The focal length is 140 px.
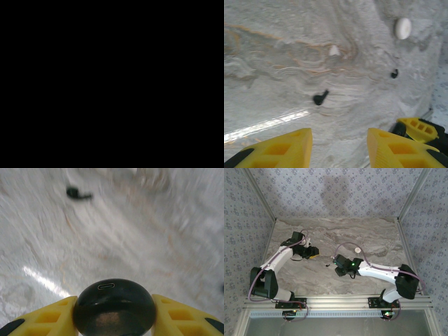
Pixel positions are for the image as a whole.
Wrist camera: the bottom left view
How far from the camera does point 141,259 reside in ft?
0.57

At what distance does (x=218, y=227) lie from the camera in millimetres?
178

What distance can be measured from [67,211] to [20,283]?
109 millimetres

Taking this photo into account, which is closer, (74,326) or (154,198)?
(74,326)

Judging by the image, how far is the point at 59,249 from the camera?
0.17 m

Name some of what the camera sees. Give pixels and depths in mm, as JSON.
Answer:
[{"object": "case", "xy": [114, 302], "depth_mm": 69}]

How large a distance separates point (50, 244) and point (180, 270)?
171 mm

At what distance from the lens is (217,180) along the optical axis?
0.18 metres

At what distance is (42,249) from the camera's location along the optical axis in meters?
0.17

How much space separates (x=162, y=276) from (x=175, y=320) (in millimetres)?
119

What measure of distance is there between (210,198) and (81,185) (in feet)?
0.56

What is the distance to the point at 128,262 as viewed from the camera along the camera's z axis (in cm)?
17.5

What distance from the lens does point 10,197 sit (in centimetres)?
17.3

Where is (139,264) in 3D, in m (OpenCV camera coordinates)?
(0.034, 0.016, 0.175)

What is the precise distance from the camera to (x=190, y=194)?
178 mm

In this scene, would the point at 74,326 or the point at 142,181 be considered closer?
the point at 74,326

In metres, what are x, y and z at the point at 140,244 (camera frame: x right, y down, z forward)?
(0.036, -0.010, 0.175)
